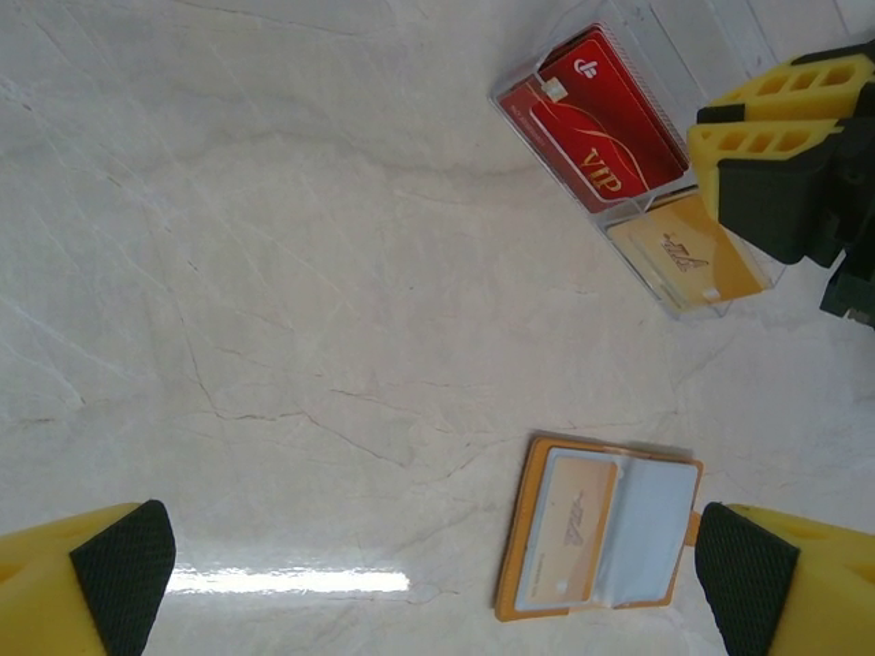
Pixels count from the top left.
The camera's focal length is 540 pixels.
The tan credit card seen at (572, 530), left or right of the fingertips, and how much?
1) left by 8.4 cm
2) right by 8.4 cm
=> 2
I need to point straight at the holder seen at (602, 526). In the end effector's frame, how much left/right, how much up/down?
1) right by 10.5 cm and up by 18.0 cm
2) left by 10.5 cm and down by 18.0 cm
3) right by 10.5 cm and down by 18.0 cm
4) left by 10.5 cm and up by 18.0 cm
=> 3
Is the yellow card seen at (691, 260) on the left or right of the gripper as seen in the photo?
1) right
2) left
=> 1
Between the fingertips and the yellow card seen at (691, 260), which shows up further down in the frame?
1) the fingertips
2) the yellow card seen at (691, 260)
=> 1
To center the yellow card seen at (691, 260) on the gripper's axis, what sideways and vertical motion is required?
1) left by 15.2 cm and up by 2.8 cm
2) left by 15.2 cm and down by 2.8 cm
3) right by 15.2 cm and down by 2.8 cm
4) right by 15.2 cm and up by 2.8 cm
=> 3
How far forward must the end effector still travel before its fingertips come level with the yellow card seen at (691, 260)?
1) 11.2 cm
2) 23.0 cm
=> 2
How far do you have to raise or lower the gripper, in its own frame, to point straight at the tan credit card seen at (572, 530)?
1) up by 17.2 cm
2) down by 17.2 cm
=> 2
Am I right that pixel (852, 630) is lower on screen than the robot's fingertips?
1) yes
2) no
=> 1
